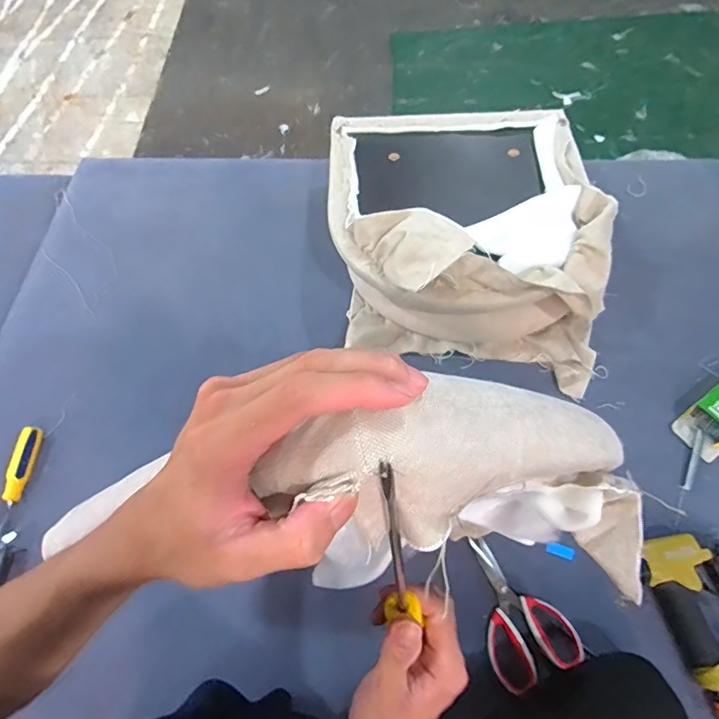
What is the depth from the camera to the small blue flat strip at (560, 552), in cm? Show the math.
Edge pixels: (546, 545), (575, 556)
Actual span parallel to the image plane ≈ 4.4 cm
Span in the image = √((575 - 546)² + (556 - 545)²) = 31 px
Focal length ≈ 490 px
Distance = focal length · actual span / span in the image = 490 · 4.4 / 31 = 69.5 cm
